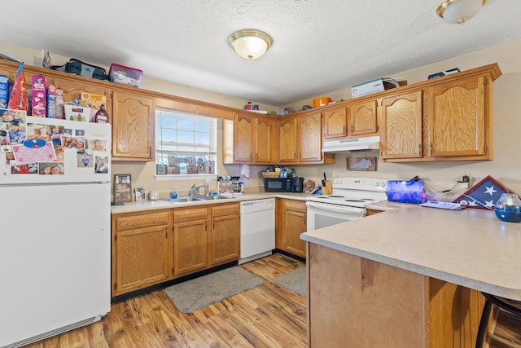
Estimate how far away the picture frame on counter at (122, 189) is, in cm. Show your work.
Opposite edges: (122, 174), (122, 204)
Real span ~ 34.4 cm
Apparent span = 204 - 174 = 30 px
Focal length ~ 240 px
Depth = focal length * real span / apparent span = 240 * 34.4 / 30 = 275.2 cm
